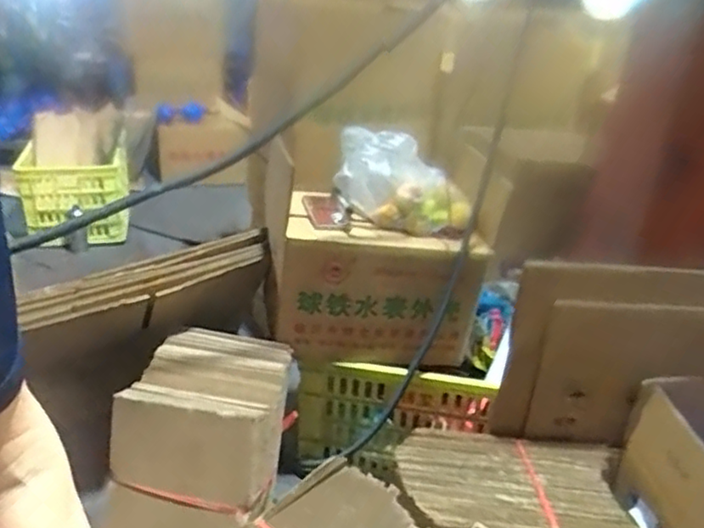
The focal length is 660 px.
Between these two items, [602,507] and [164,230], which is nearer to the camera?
[602,507]

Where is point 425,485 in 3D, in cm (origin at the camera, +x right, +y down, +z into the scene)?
(12.7, 38.3, 114.4)

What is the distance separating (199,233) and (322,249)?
51.40 inches

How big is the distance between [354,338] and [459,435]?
0.274 m

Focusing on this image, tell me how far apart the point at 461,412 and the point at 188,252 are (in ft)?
2.105

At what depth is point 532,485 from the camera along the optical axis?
1143 millimetres

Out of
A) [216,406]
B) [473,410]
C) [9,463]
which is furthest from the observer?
[473,410]

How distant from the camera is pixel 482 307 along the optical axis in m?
1.505

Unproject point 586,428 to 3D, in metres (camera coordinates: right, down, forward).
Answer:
(0.445, 0.312, 1.259)

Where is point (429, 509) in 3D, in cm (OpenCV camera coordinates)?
(12.6, 40.1, 108.1)

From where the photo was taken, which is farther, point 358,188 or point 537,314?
point 358,188

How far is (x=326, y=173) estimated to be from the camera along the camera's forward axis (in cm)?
137.4

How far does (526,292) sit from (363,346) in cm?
33.4

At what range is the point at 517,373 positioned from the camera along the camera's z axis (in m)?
1.306

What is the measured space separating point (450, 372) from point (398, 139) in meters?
0.472

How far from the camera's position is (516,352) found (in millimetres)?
1296

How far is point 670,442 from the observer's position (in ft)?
3.702

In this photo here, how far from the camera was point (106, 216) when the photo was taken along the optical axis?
2.381 m

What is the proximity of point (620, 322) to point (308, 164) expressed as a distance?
26.81 inches

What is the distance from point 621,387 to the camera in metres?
1.206

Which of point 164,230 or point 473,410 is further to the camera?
point 164,230

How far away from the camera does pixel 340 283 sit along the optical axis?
126.0 cm

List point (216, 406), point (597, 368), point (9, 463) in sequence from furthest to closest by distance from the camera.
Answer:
point (597, 368)
point (216, 406)
point (9, 463)
